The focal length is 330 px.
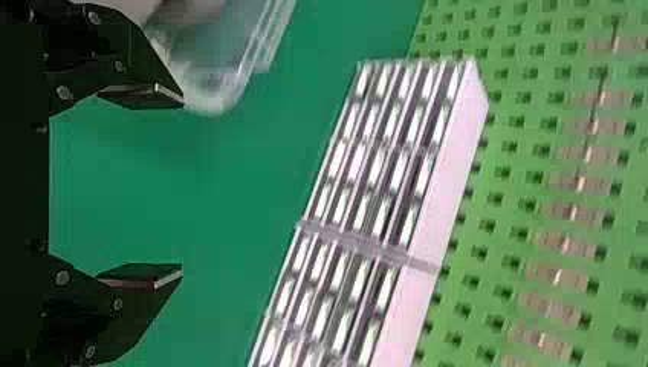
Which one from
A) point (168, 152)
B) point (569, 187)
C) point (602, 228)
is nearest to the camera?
point (168, 152)

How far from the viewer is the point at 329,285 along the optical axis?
52.3cm

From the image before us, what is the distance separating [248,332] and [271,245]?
154mm

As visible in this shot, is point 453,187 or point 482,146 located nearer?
point 453,187

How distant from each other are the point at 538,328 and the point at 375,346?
25.0cm

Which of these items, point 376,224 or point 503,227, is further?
point 503,227

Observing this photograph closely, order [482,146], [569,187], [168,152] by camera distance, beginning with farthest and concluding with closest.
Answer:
[482,146] → [569,187] → [168,152]

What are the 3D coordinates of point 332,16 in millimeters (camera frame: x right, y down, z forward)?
(13, -301, 579)

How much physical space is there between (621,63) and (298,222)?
59.9 centimetres

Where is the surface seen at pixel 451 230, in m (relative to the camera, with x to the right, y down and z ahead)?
(0.228, 0.078, 0.594)

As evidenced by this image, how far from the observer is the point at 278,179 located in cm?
55.4

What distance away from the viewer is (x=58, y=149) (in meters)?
0.320

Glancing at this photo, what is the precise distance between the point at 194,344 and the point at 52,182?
0.298 meters

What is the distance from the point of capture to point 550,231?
1.689 feet

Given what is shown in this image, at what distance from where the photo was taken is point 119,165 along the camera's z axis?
1.197ft

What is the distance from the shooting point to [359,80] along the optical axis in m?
0.626

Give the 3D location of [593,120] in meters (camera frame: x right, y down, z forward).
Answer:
(0.436, -0.108, 0.530)

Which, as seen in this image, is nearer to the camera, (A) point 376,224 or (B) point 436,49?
(A) point 376,224

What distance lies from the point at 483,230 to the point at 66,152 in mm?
597

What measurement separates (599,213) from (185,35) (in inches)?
24.53

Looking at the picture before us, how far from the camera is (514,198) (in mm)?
559

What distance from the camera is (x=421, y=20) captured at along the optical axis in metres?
0.794

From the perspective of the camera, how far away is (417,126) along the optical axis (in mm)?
530
